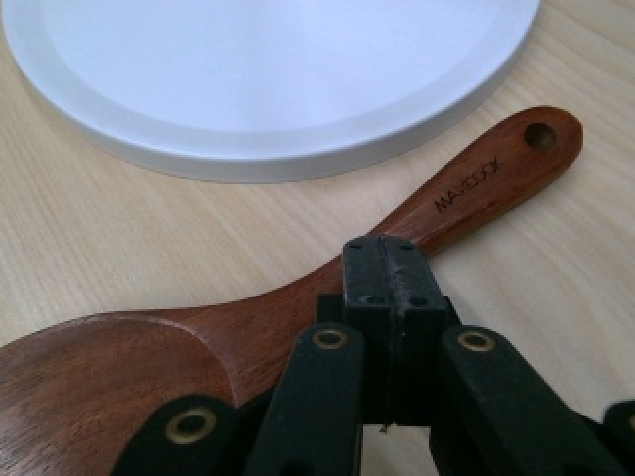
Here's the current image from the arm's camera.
Prompt: The spoon at column 213, row 348 — depth? Measure in inches. Answer in a sentence.
Response: It's about 3.6 inches away.

Prompt: Camera-to-spot at column 191, row 453 range? Measure in inches. Tell me briefly.
Response: 2.0 inches.

Prompt: Which is closest to the camera between the spot at column 570, row 149 and the spot at column 556, row 24? Answer in a sentence.
Response: The spot at column 570, row 149 is in front.

Prompt: Tell me the distance between the camera and the spot at column 499, row 32. Measure in inches. Answer in a sentence.
Response: I'd estimate 5.8 inches.

Prompt: What depth does the camera see the spot at column 604, row 405 at? Measure in inches. Answer in a sentence.
Response: The depth is 4.2 inches.

Prompt: If you stretched a string from the spot at column 457, row 332 straight to the spoon at column 213, row 348, how long would it be? Measure in inches. Tell me briefly.
Response: Close to 2.0 inches.

Prompt: For this image, determine the depth of the spot at column 157, row 375. Measure in inches. Answer in a sentence.
Response: It's about 3.6 inches away.

